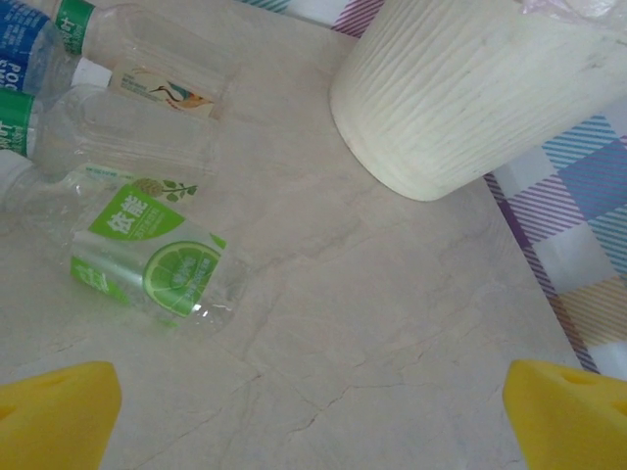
### Give the depth of the lime-label bottle at pixel (157, 258) relative to the camera. Tell me briefly.
About 21.8 cm.

### Estimate the distance that separates the surface at (72, 254) and the lime-label bottle at pixel (157, 258). Tell me briefly.
About 4.4 cm, straight-line.

### Please tell me the depth of the surface at (190, 331) as seen from the camera. Tell me briefly.
Roughly 26.7 cm.

### How far off is the surface at (506, 230) from whoever took this picture? Tell me briefly.
58.3 cm, roughly.

### In the actual world, the surface at (79, 359) is how far from the surface at (418, 214)? Tell me briefly.
They're about 38.3 cm apart.

### Nearer to camera: the surface at (72, 254), or the surface at (241, 162)? Tell me briefly.
The closer one is the surface at (72, 254).

